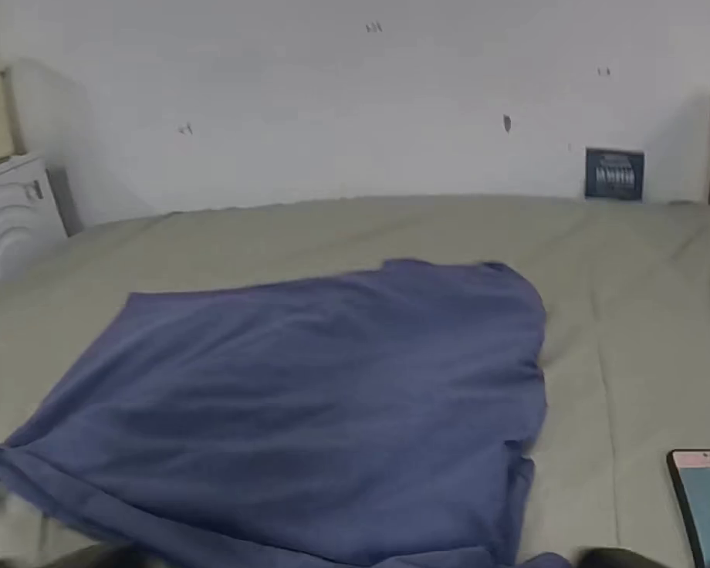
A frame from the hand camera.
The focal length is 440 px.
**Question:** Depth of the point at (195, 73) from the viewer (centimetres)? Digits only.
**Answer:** 123.5

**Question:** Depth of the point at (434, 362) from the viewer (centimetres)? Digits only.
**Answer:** 44.2

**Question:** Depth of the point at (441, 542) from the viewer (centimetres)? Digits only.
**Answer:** 25.1

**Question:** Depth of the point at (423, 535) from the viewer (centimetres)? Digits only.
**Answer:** 25.8

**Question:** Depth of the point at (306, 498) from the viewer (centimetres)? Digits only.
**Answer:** 30.6

